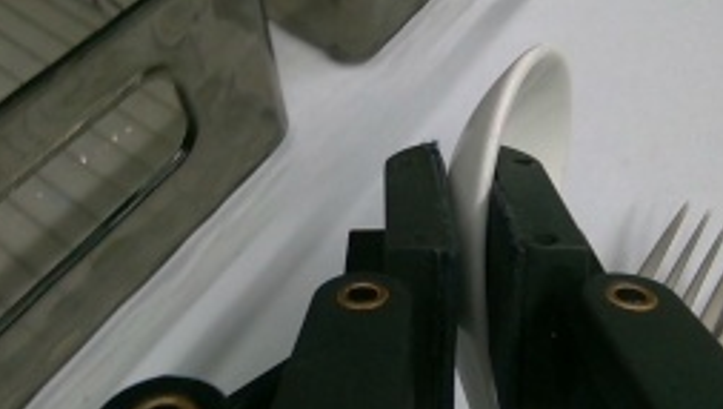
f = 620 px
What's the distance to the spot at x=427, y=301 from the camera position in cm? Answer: 7.8
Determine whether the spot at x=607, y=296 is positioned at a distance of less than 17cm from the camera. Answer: yes
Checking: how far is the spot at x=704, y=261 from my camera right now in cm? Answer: 16.9
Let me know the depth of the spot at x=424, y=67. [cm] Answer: 20.9
